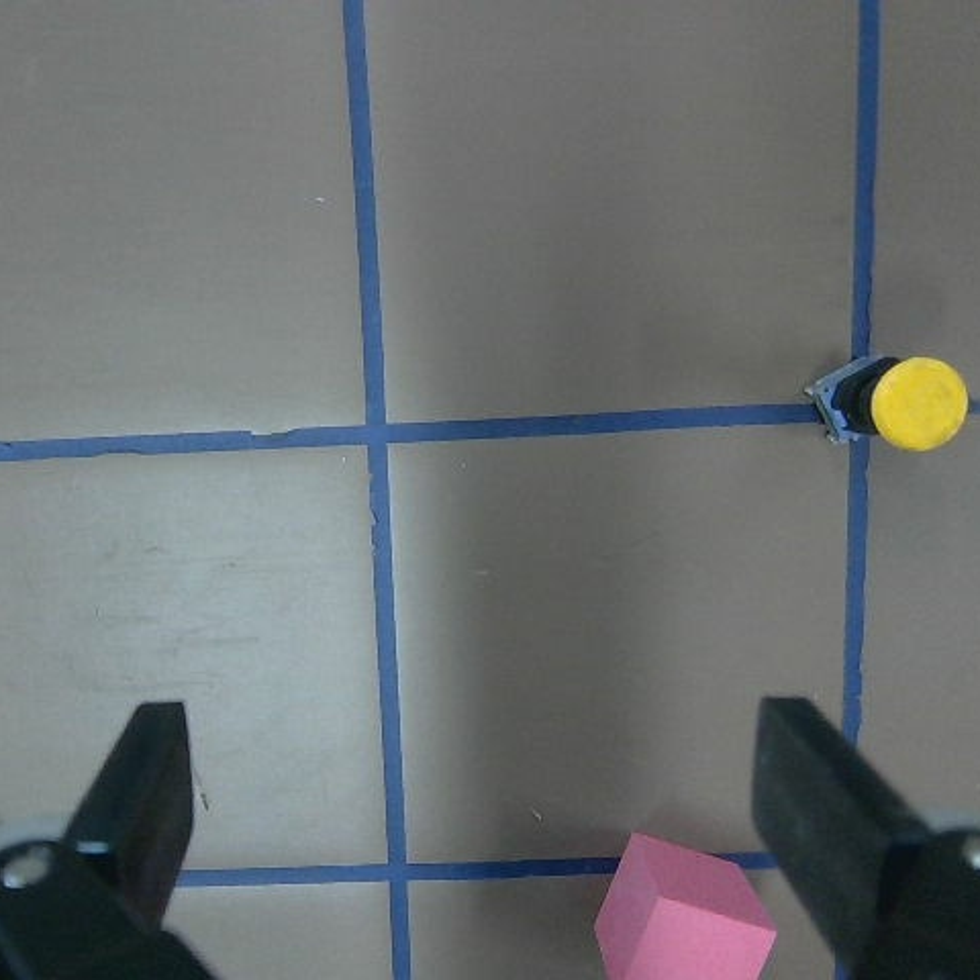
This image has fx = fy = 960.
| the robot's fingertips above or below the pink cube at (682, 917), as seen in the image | above |
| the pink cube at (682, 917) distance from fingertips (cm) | 35.7 |
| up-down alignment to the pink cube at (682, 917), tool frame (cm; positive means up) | -22.1 |
